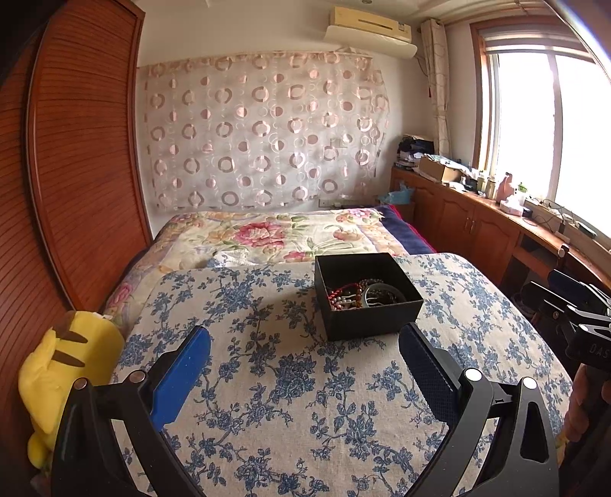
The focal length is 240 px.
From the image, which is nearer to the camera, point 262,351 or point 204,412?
point 204,412

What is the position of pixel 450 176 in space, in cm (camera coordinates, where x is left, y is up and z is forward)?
(-113.5, 65.4, 150.6)

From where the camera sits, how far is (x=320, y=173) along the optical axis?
6.863ft

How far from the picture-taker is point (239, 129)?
1751 mm

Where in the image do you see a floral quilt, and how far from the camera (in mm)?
[282, 233], 1254 mm

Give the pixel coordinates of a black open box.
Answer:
(366, 306)

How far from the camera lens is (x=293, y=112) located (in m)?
1.763

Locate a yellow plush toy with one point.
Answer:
(64, 367)

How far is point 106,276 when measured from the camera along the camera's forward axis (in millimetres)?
723

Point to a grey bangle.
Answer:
(382, 296)

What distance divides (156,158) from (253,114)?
3.194 feet

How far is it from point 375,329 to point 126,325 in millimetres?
697

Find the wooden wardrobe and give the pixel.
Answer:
(76, 172)

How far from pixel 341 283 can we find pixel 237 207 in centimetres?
192.8

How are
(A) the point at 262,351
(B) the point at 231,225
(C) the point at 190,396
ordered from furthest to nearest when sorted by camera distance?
(B) the point at 231,225, (A) the point at 262,351, (C) the point at 190,396

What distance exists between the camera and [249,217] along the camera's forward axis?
1.412 meters

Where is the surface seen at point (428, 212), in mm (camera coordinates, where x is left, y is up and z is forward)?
(-1020, 393, 1727)

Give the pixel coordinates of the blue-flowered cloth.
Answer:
[290, 382]

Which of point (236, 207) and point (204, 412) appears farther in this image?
point (236, 207)

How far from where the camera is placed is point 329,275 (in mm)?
381

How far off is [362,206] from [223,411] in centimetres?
224.3

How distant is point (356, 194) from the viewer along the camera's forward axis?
2208mm

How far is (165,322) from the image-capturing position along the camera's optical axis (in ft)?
1.005
